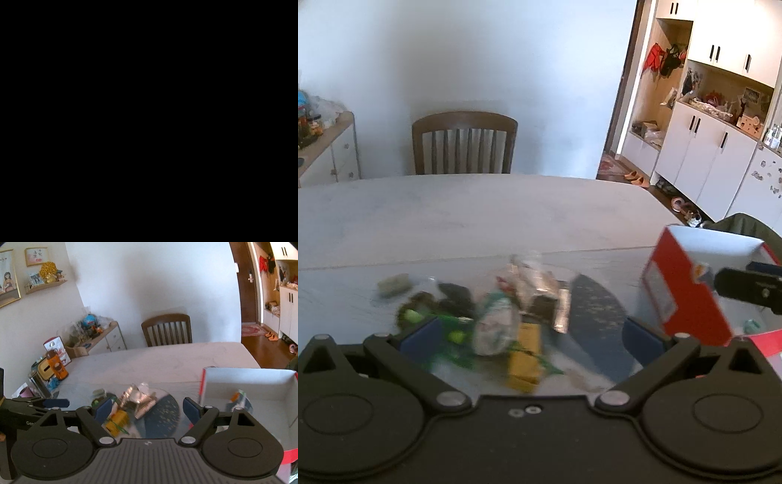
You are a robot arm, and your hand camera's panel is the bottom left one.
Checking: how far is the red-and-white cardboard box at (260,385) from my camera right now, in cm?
28 cm.
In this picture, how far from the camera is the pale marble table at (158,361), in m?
0.63 m.
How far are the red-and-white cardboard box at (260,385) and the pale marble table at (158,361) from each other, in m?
0.44 m.
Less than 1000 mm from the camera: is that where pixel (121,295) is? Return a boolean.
False
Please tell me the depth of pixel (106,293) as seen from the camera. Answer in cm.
126 cm.
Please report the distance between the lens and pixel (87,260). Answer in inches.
42 in.
